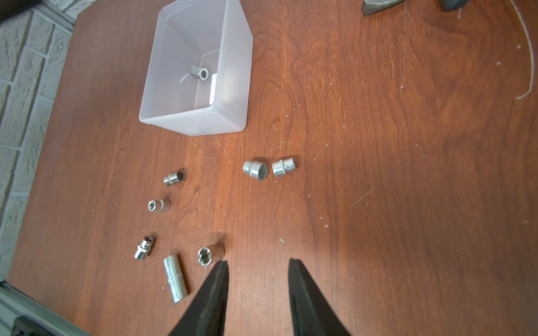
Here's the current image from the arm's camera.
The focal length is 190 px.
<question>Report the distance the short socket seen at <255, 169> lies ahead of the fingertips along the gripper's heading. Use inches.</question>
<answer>4.6 inches.</answer>
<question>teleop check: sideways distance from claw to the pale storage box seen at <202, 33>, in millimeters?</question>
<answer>83 millimeters to the left.</answer>
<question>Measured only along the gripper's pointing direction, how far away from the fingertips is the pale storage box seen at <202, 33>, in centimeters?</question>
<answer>25.2 centimeters.</answer>
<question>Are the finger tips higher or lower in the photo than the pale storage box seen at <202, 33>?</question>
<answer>Lower.</answer>
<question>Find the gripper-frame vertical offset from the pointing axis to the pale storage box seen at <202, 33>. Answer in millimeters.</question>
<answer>124 millimeters up.</answer>
